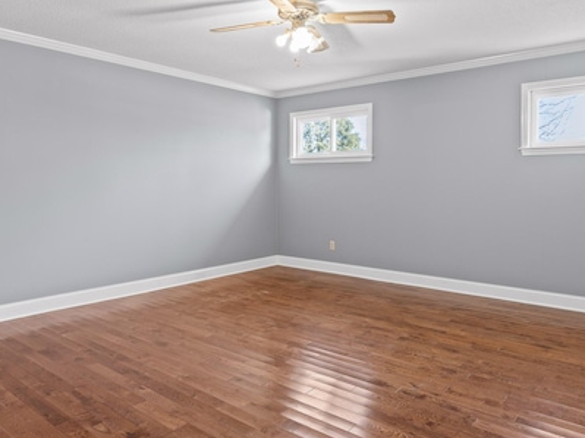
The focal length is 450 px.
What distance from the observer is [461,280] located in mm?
4868

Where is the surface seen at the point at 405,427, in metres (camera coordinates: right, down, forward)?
(0.55, 0.99, 2.23)

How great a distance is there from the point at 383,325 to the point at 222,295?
6.12ft

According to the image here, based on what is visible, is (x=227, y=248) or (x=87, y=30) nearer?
(x=87, y=30)

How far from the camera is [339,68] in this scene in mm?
4976

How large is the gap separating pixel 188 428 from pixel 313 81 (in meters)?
4.46

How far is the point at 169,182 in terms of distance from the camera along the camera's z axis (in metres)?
5.24

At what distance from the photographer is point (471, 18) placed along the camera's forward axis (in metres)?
3.35

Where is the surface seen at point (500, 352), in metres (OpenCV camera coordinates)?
(1.47, 0.93, 3.18)

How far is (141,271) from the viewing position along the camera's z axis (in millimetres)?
5051

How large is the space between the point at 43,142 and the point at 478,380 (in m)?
4.10

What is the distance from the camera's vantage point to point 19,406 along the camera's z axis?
8.25ft

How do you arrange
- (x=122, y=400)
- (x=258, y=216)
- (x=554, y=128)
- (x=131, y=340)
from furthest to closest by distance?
(x=258, y=216), (x=554, y=128), (x=131, y=340), (x=122, y=400)

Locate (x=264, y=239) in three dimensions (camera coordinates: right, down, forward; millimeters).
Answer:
(-388, 276, 6480)

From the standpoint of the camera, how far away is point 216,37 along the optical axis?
3.94 m

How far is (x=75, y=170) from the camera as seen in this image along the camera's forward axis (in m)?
4.46

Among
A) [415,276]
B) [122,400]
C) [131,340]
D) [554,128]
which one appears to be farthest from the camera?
[415,276]

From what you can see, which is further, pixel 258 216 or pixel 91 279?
pixel 258 216

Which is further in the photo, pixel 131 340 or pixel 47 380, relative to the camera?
pixel 131 340

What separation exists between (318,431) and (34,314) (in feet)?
10.3

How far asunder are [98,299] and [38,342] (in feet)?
3.88

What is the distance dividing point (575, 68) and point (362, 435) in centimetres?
384

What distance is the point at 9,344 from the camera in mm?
3443
